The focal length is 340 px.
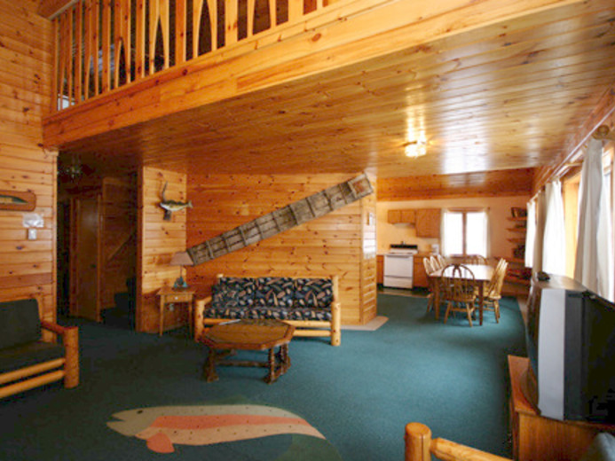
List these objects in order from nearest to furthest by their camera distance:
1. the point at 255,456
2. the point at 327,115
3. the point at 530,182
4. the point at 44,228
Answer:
the point at 255,456, the point at 327,115, the point at 44,228, the point at 530,182

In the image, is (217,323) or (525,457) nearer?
(525,457)

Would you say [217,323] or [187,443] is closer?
[187,443]

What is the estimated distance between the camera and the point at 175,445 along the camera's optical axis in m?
2.23

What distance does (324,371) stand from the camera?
345 cm

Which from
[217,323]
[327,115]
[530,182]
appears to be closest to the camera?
[327,115]

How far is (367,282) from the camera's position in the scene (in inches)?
211

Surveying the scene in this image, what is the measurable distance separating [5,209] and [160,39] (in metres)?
3.02

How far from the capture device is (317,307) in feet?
15.2

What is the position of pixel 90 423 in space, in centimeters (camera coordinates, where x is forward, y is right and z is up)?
(250, -159, -141)

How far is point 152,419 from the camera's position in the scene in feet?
8.33

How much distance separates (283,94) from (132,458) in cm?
252

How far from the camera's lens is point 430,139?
11.1ft

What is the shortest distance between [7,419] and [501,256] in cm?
854

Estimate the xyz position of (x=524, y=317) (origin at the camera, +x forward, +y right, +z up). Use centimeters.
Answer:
(538, 351, -141)

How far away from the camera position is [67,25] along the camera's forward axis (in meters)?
3.63

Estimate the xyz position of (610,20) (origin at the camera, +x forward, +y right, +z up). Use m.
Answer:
(1.44, 1.31, 0.91)

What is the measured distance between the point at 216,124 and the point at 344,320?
3475 mm

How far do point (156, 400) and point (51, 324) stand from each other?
1.38 metres

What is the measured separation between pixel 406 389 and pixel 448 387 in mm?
400

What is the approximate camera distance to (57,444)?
2246 millimetres

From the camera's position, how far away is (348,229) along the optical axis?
5175 mm
